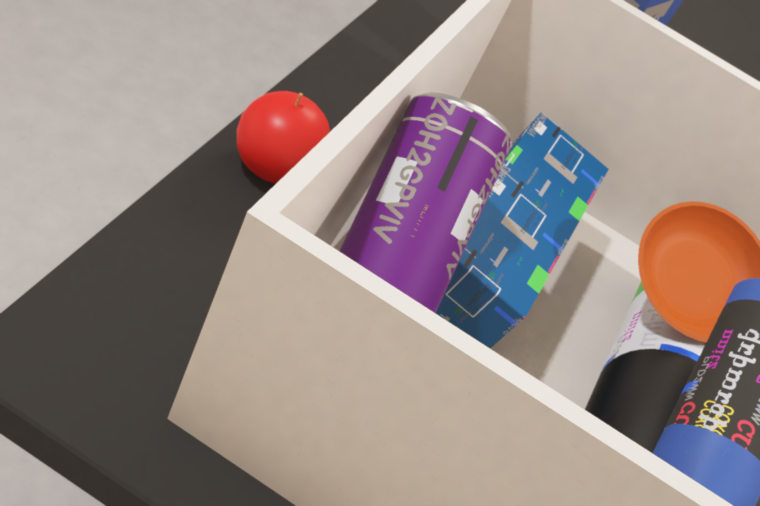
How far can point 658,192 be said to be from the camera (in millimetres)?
830

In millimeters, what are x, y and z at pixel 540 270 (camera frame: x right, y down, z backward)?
(103, 11, -682)

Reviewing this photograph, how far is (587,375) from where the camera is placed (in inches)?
29.06

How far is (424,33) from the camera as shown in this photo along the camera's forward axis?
973mm

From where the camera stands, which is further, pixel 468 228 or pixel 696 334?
pixel 696 334

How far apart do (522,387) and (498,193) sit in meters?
0.258

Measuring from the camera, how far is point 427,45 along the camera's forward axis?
63.4 cm

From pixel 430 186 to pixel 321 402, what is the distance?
14.1 cm

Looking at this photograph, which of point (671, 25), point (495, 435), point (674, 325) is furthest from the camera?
point (671, 25)

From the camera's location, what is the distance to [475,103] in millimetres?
857

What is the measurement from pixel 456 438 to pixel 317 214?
0.499 ft

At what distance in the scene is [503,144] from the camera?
61.4 cm

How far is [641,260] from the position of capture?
2.179 ft

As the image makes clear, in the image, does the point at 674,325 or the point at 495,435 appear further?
the point at 674,325

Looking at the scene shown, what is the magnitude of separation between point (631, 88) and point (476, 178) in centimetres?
24.4

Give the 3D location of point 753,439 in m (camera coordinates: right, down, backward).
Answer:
(0.191, 0.095, -0.542)

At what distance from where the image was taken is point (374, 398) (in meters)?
0.513
